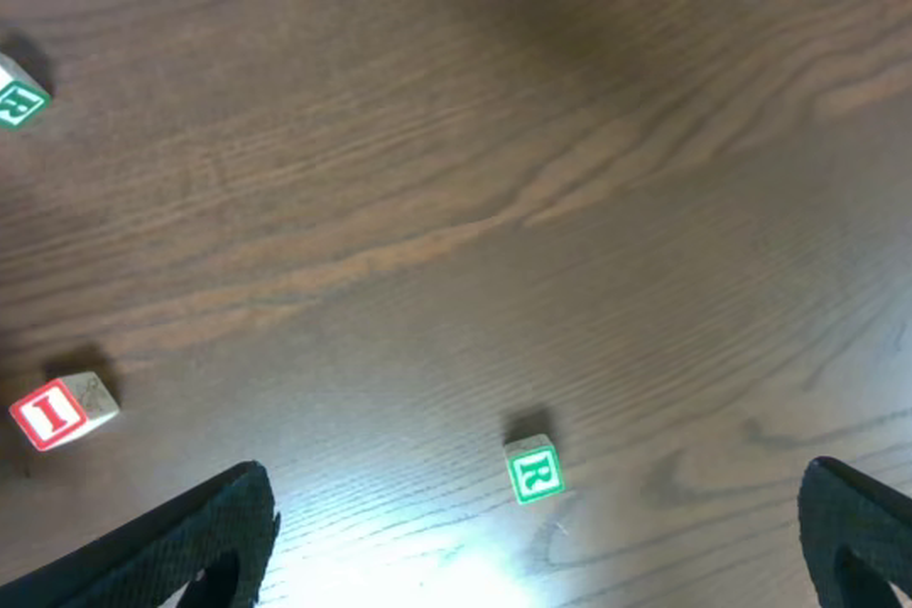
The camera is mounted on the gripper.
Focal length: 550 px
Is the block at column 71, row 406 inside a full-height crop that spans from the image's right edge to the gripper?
no
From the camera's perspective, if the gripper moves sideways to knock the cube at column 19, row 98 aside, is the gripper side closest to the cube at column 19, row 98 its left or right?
left
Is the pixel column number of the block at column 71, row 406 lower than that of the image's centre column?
yes
